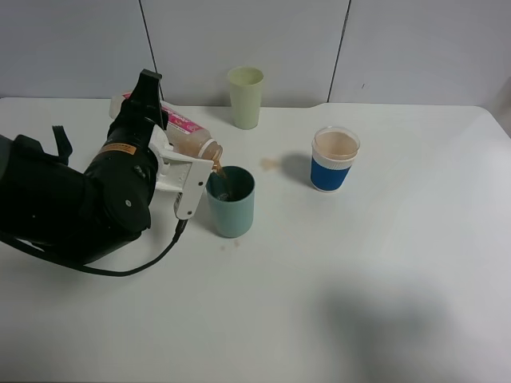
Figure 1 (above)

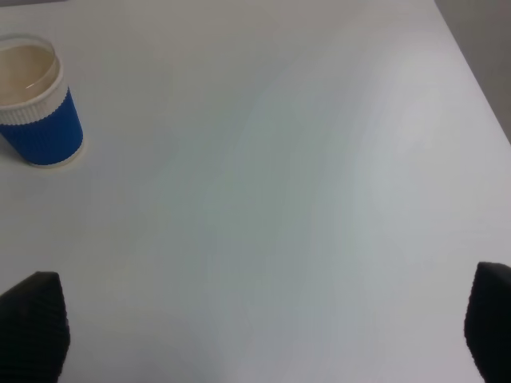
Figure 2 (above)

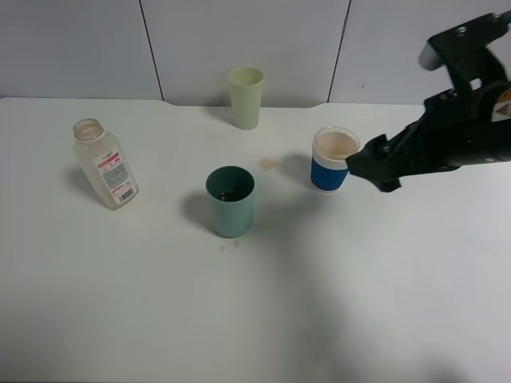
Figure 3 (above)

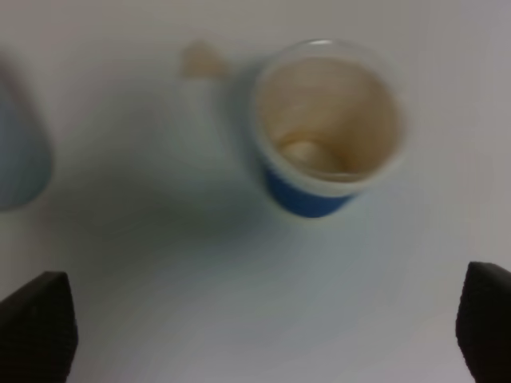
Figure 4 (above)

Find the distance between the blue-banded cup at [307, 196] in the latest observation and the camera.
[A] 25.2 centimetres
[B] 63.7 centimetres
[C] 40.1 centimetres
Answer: [A]
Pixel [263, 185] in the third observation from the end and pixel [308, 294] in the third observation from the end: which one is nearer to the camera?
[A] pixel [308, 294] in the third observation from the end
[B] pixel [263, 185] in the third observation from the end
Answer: [A]
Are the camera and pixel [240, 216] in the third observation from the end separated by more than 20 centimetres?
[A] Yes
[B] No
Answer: [A]
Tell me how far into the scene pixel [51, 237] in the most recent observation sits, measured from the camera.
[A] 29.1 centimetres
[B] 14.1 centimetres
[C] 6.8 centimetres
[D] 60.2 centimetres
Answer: [A]
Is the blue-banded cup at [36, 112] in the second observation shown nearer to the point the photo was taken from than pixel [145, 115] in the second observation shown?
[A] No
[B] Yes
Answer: [B]
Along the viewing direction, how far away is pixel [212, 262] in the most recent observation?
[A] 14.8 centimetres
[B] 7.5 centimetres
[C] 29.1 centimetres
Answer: [C]
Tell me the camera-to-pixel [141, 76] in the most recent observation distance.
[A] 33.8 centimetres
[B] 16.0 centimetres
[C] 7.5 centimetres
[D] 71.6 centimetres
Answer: [A]
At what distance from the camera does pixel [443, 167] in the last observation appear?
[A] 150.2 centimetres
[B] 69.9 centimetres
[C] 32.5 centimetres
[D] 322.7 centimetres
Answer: [C]
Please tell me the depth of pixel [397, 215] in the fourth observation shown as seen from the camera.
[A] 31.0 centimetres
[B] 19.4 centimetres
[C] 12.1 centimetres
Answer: [A]
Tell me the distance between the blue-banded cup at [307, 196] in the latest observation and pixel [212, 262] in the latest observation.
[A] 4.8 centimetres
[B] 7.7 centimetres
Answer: [B]
